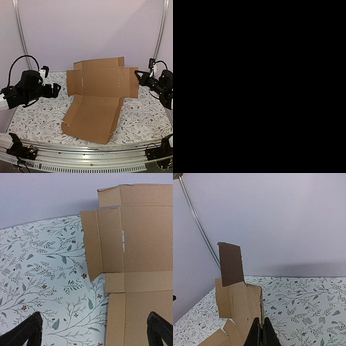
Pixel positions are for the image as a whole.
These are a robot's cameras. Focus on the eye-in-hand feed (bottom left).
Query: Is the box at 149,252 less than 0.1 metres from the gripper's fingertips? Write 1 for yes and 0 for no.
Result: 0
